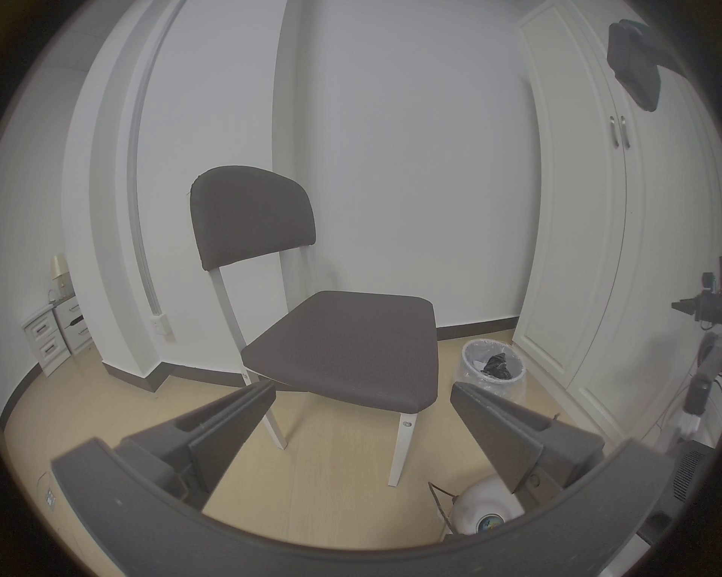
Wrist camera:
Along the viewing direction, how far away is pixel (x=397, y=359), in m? Roughly 0.326 m.
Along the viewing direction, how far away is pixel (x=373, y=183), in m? Roughly 0.761 m.
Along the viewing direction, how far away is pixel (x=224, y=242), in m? Roughly 0.297 m.
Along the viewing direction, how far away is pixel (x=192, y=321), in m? Roughly 0.630 m.
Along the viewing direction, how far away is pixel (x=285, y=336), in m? Roughly 0.404 m.
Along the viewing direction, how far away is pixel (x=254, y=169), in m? Roughly 0.357 m.
